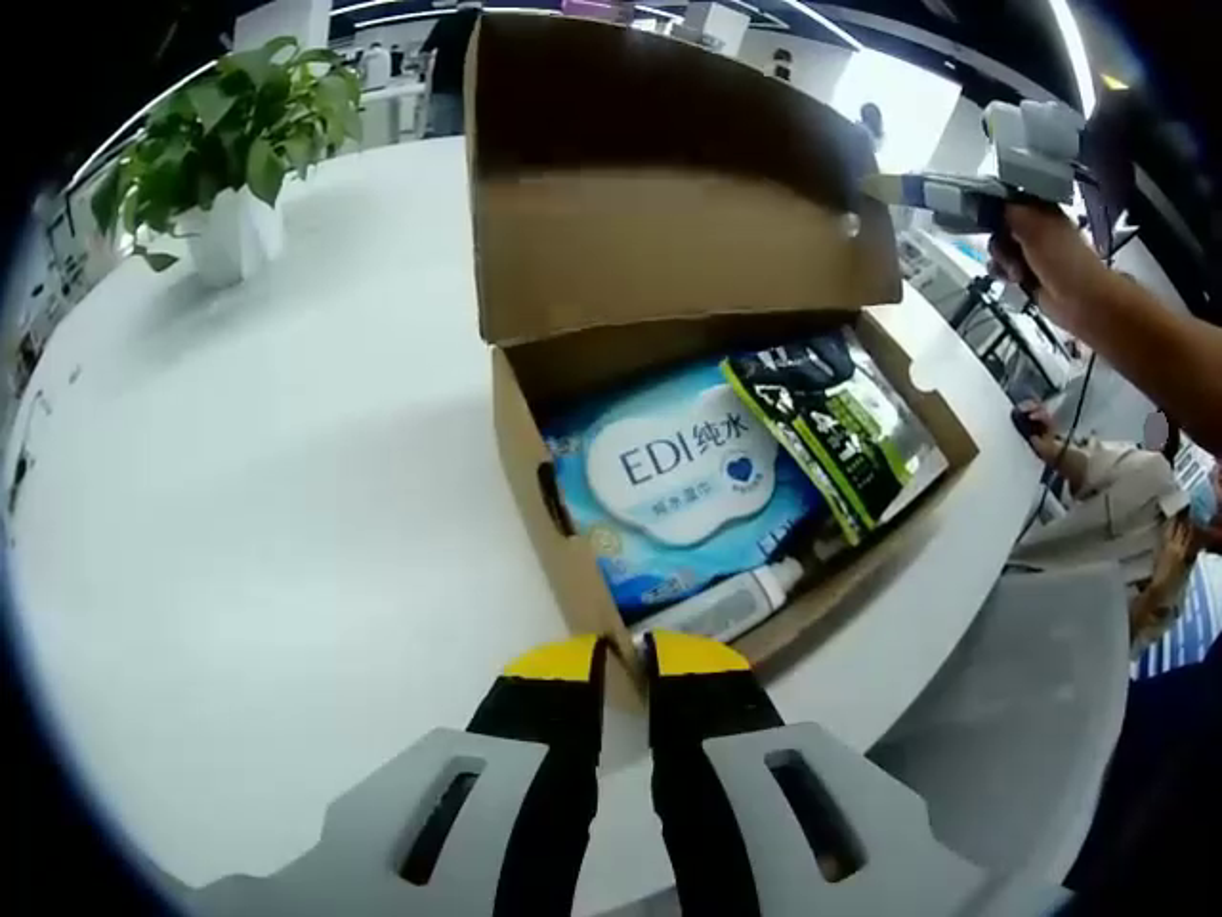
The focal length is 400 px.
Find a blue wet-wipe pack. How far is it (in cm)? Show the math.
Position in the image: (684, 495)
Edge pixels: (639, 387), (729, 575)
Size in pixels = √((729 - 639)² + (575 - 387)²) = 208 px
True size ≈ 11.1 cm
Depth = focal length × true size / size in pixels = 400 × 11.1 / 208 = 21.3 cm
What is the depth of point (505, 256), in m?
0.149
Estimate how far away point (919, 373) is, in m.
0.433
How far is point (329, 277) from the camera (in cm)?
30.4
